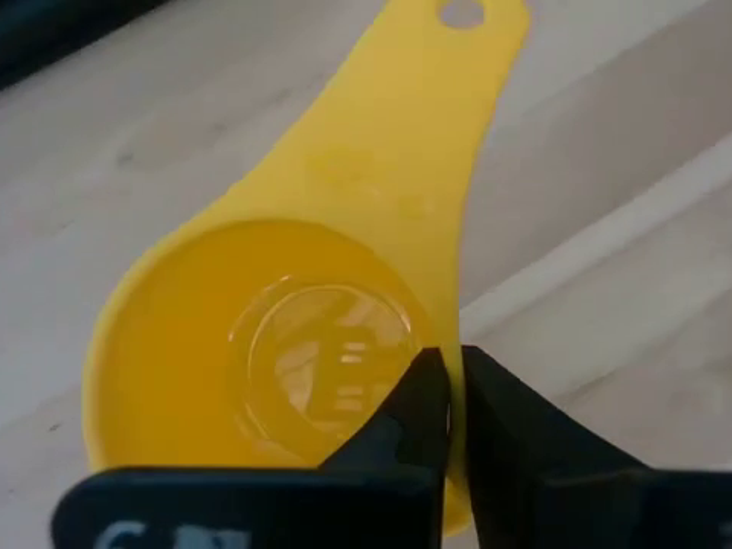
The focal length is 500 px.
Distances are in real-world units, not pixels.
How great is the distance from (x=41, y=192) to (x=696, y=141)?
0.226 metres

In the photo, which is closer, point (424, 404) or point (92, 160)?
point (424, 404)

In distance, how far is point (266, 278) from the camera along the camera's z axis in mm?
128

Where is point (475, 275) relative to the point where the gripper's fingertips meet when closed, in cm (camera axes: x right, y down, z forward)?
(1.9, -2.0, 5.6)

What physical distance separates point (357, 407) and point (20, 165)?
0.137 meters

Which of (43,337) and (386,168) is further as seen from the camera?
(43,337)

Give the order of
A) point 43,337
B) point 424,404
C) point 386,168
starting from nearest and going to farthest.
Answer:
point 424,404 → point 386,168 → point 43,337

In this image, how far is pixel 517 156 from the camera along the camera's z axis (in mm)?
169

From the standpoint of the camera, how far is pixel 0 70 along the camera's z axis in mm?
167

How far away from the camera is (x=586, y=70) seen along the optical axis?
17.3cm

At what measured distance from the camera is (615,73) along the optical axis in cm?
17.3

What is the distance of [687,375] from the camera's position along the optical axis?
0.159 metres

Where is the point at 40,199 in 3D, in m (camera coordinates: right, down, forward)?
(-0.105, -0.024, 0.168)

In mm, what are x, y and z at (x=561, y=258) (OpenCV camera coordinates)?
(67, -5, 165)

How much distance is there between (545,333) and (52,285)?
161mm

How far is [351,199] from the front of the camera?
0.356ft

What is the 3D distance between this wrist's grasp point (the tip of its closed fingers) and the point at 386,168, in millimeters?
46

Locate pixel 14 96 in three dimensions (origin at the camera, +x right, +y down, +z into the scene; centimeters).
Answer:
(-11.6, -5.9, 17.2)

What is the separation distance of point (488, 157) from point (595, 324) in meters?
0.068

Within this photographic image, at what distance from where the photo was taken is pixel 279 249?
0.390 ft

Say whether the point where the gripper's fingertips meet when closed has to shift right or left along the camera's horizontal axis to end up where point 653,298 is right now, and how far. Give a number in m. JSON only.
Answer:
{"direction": "right", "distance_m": 0.081}

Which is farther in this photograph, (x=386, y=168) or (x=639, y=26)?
(x=639, y=26)

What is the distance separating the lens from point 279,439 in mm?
129

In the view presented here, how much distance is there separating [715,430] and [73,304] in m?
0.216

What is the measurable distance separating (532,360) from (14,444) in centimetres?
16.5

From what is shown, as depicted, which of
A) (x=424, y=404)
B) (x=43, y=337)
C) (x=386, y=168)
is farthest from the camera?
(x=43, y=337)

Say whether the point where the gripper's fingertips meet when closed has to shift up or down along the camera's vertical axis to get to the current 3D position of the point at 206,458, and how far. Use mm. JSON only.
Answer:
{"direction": "down", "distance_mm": 24}
